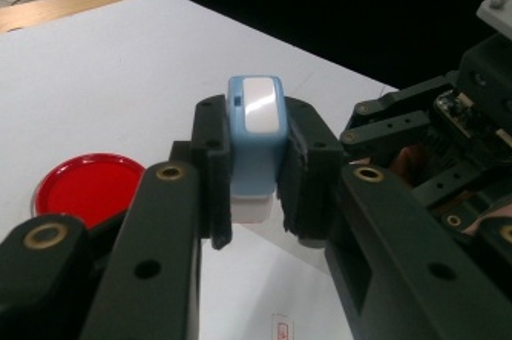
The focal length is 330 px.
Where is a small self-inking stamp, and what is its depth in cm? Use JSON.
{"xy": [256, 97], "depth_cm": 10.0}
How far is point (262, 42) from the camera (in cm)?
49.5
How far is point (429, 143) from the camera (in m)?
0.182
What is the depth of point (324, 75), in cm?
45.6
